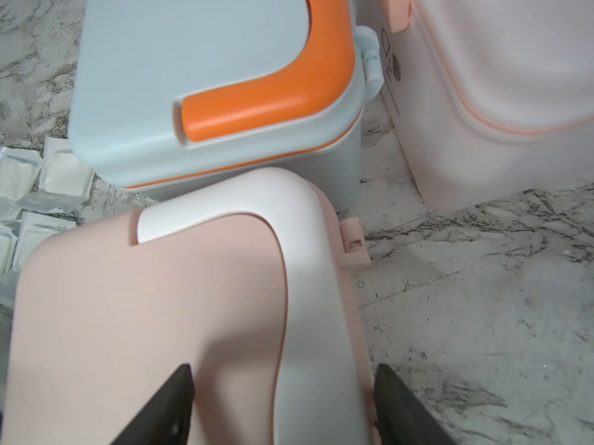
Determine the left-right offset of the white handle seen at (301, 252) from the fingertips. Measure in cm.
0.5 centimetres right

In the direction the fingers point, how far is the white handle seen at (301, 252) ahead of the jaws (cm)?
Around 1.7 centimetres

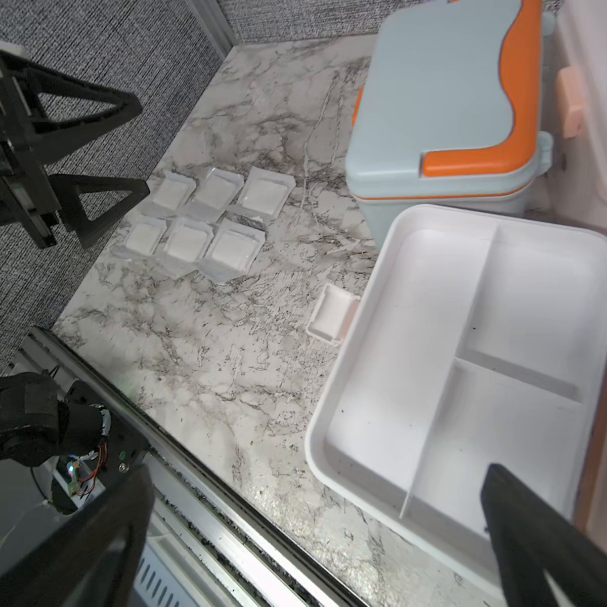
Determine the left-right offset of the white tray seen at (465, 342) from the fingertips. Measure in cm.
11.0 centimetres right

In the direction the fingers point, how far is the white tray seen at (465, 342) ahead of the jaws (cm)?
Around 15.3 centimetres

